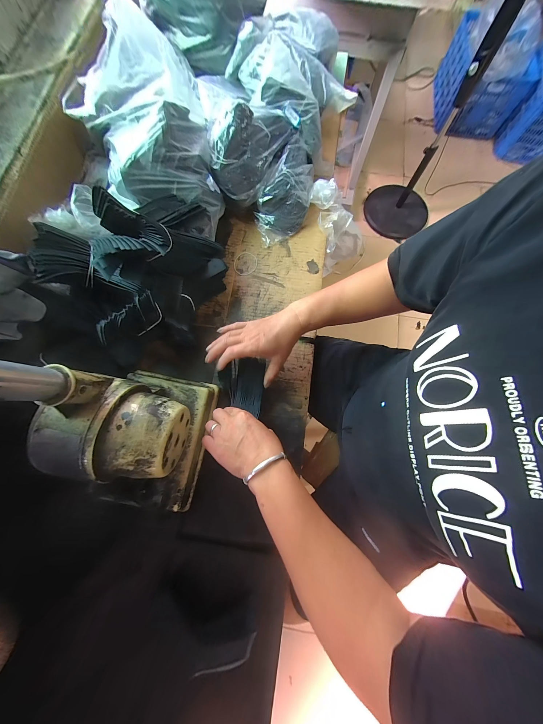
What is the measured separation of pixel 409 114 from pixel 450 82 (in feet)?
0.784

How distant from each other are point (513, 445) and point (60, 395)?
15.25 inches

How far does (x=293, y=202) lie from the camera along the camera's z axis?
0.503 metres

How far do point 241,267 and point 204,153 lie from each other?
216 millimetres

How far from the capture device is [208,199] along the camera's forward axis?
46.0 centimetres

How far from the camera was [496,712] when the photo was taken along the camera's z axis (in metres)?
0.145

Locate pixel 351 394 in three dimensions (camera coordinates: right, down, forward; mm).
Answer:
(152, 61, 443)

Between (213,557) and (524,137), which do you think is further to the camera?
(524,137)

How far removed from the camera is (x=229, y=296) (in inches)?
20.37

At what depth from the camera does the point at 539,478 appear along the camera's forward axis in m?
0.160

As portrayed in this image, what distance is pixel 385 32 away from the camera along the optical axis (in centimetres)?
83.0

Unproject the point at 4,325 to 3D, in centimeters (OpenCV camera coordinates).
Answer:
(-39.3, -5.3, 34.2)

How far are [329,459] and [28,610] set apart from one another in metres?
0.537

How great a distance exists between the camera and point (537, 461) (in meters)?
0.163

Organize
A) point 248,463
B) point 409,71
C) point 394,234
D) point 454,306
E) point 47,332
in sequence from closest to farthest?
1. point 454,306
2. point 248,463
3. point 47,332
4. point 394,234
5. point 409,71

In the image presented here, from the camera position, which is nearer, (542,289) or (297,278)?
(542,289)

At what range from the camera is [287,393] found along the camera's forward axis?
1.532 feet

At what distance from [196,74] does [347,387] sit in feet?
2.784

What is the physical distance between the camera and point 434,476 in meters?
0.222

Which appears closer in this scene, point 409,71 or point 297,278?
point 297,278

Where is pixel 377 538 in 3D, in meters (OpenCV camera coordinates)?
(0.173, 0.286, 0.378)

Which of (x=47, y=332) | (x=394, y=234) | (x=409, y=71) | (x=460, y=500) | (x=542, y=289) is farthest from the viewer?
(x=409, y=71)

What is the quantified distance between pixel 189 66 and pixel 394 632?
42.35 inches
